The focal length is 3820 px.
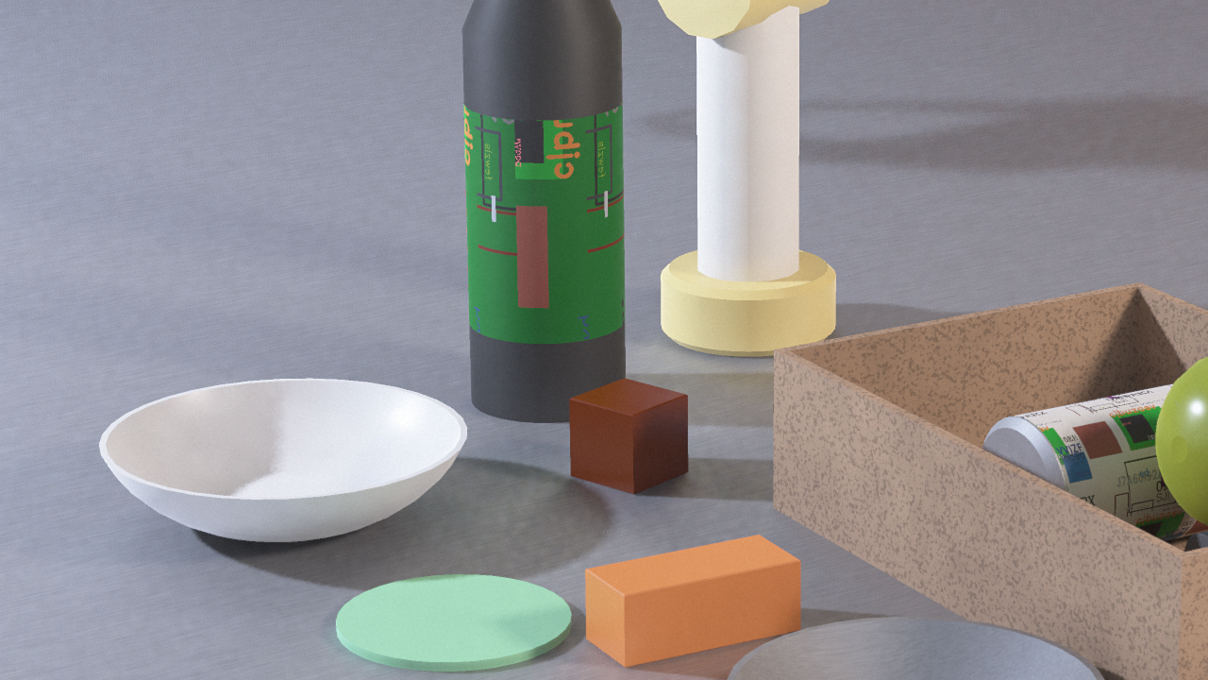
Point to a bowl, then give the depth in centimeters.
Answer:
[284,455], 177.3 centimeters

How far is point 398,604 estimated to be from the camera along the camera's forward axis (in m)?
1.61

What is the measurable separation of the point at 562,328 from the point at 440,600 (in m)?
0.25

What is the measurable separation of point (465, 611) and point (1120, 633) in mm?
280

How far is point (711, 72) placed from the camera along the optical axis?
1.91 meters

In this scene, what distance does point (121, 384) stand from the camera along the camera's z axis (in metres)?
1.90

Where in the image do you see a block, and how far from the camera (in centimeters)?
[629,435], 173.4 centimeters

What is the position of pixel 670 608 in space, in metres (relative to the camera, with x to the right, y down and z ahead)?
(0.027, 0.109, 1.550)

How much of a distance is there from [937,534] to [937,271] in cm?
48.6

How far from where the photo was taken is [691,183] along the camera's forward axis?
224.9cm

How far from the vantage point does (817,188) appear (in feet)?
7.33

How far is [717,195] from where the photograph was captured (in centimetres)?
193.0

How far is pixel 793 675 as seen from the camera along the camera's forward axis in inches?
59.17

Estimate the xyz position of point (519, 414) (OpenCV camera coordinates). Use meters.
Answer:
(-0.041, 0.036, 1.841)

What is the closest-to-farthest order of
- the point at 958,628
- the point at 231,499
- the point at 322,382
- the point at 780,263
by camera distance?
1. the point at 958,628
2. the point at 231,499
3. the point at 322,382
4. the point at 780,263

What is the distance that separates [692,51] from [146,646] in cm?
107.0

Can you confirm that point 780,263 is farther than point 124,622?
Yes

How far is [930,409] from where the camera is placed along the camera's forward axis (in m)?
1.75

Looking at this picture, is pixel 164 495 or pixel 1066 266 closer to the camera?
pixel 164 495
